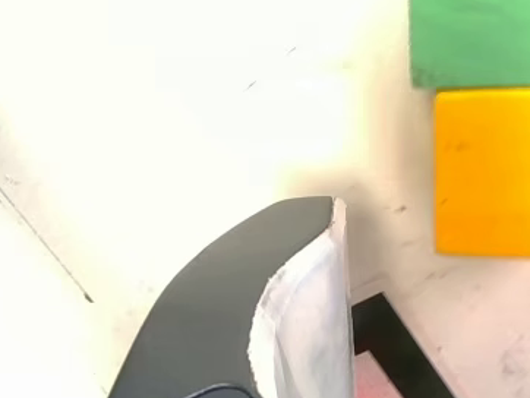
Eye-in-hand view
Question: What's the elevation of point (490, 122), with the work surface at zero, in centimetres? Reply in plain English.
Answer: Its height is 3.9 centimeters.

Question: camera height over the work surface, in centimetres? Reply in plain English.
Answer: The camera is at 16.8 centimeters.

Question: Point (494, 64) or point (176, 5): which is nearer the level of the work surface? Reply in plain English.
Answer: Point (176, 5) is lower.

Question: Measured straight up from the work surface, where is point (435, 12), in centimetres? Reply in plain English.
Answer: It's 3.8 centimeters up.

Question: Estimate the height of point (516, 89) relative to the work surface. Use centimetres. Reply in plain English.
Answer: It's 3.8 centimeters up.

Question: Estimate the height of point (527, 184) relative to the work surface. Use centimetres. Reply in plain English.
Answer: It's 4.0 centimeters up.

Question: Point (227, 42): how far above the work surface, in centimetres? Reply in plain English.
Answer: Its height is 0.0 centimeters.

